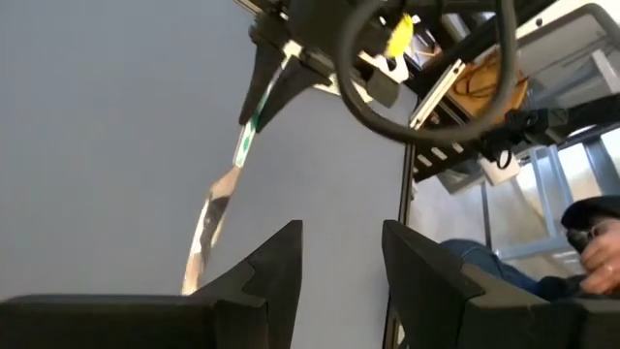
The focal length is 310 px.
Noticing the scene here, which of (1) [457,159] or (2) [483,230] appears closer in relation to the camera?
(1) [457,159]

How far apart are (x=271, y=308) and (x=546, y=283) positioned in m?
0.909

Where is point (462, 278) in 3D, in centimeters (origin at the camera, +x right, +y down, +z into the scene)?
(3.1, 2.1, 6.5)

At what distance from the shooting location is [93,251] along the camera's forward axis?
24.3 cm

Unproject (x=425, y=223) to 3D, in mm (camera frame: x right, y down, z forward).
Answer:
(661, 267, 1834)

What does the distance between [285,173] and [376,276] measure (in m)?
0.180

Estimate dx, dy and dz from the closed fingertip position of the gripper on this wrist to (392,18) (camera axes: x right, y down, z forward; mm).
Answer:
(38, -114, 77)

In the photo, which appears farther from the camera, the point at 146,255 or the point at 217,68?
the point at 217,68

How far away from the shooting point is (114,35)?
0.326 meters

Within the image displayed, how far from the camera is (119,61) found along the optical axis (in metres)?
0.318

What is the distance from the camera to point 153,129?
0.311m

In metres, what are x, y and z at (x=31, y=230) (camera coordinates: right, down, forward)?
(-0.206, 0.038, 0.226)

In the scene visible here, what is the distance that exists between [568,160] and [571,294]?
229.9 centimetres

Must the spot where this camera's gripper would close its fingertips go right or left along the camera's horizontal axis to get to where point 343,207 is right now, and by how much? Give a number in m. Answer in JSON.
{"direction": "right", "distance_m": 0.031}

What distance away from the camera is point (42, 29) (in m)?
0.286

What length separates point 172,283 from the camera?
10.49 inches

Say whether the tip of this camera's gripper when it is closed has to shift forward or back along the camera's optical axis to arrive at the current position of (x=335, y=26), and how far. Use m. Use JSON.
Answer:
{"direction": "forward", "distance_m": 0.095}

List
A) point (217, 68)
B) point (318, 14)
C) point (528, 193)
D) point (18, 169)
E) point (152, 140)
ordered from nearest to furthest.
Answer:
point (318, 14)
point (18, 169)
point (152, 140)
point (217, 68)
point (528, 193)

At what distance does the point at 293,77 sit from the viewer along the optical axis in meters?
0.246

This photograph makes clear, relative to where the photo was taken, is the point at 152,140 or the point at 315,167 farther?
the point at 315,167

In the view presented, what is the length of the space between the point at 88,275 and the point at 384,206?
366mm

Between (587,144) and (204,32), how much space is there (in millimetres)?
3011

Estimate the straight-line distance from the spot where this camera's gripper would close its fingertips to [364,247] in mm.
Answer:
321

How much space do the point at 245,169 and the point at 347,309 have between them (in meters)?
0.200

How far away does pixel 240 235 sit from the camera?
321mm

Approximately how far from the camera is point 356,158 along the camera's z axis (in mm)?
477

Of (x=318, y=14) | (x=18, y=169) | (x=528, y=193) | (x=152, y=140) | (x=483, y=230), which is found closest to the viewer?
(x=318, y=14)
